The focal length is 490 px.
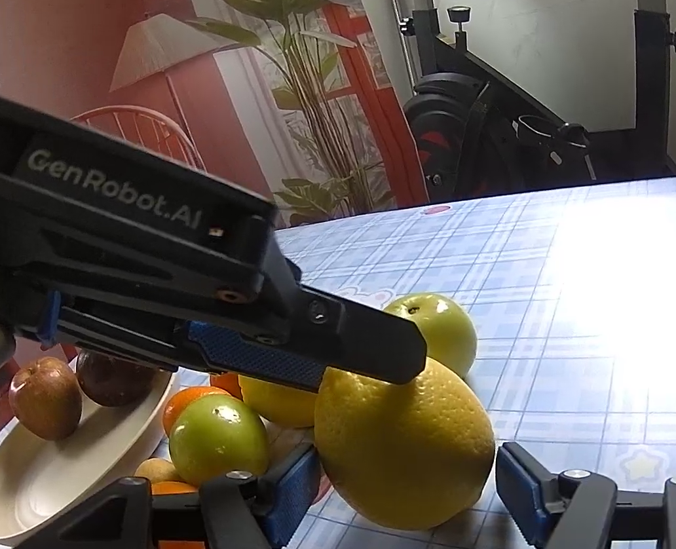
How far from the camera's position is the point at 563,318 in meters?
0.21

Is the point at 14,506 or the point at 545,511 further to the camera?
the point at 14,506

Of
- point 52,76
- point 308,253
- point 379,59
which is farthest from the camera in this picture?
point 379,59

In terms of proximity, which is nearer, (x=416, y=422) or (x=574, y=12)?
(x=416, y=422)

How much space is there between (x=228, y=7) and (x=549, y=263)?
88.1 cm

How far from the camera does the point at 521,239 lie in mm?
297

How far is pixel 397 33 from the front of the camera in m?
1.20

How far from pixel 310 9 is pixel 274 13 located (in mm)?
82

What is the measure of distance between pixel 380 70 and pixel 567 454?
1062 mm

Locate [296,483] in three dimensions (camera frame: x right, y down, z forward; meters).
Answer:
(-0.010, 0.047, 0.104)

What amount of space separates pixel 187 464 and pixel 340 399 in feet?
0.32

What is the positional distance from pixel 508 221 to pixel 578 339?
15.8cm

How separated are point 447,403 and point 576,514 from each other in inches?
1.92

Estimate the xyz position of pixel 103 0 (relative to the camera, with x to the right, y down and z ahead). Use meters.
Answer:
(-0.452, -0.522, 0.746)

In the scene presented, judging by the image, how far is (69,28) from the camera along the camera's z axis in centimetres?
72.7

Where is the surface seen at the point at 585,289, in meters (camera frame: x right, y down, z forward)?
(0.119, 0.005, 0.218)

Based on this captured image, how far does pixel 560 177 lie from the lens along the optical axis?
80.4 centimetres

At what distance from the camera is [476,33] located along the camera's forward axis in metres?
1.22

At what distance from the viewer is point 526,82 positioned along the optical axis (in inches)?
46.49

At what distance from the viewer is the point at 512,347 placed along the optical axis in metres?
0.20

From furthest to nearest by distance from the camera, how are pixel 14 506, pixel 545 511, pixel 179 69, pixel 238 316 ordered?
pixel 179 69 → pixel 14 506 → pixel 238 316 → pixel 545 511

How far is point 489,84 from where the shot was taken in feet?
3.21
